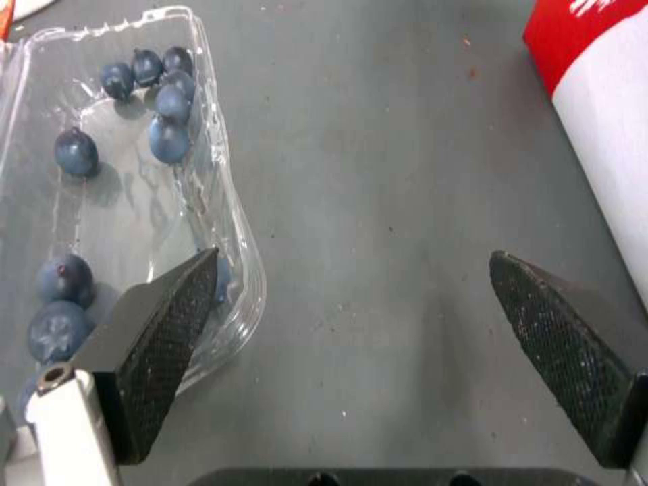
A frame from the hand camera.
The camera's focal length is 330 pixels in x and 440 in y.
The surface at <425, 125> — depth (centimeters)?

21.6

Are the camera and the surface at <609, 237> separated by more than 30cm?

No.

Calculate the distance from the surface at <55, 142> to the surface at <486, 264>. (in centimeters)

23.7

